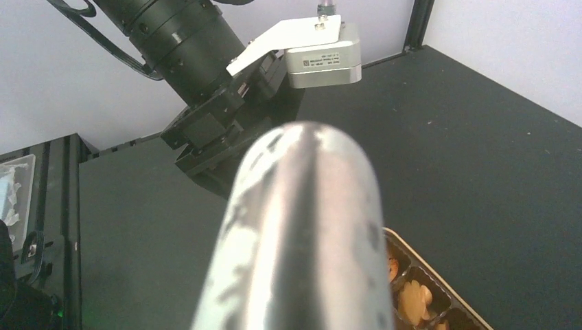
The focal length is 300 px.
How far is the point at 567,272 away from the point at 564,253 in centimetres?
2.3

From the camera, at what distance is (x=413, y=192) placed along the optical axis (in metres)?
0.39

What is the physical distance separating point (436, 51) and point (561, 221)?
420 mm

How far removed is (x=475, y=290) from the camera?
0.30 m

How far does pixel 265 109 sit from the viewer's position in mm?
196

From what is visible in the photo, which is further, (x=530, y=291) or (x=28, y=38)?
(x=28, y=38)

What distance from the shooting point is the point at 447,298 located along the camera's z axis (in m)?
0.24

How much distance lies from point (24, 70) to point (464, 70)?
2.415 feet

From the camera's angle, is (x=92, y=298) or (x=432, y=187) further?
(x=432, y=187)

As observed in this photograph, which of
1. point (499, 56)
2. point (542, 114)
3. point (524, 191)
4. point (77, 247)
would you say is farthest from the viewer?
point (499, 56)

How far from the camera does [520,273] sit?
307 millimetres

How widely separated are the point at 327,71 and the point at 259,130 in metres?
0.05

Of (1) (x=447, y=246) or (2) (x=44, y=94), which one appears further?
(2) (x=44, y=94)

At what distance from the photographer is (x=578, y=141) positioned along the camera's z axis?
431 mm

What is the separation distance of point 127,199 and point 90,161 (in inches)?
4.44

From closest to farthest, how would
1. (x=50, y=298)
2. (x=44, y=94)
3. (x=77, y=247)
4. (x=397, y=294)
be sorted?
(x=397, y=294) → (x=50, y=298) → (x=77, y=247) → (x=44, y=94)

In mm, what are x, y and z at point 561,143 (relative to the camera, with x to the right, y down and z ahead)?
(402, -33, 431)

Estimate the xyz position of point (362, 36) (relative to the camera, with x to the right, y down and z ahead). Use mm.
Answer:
(161, -279, 642)

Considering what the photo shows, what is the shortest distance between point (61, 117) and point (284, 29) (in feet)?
1.53

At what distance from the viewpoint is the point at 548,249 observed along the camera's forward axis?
323mm

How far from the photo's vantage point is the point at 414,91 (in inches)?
21.04

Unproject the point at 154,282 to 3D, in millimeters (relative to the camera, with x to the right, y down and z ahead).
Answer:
(-145, 126, 319)

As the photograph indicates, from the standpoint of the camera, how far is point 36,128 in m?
0.47
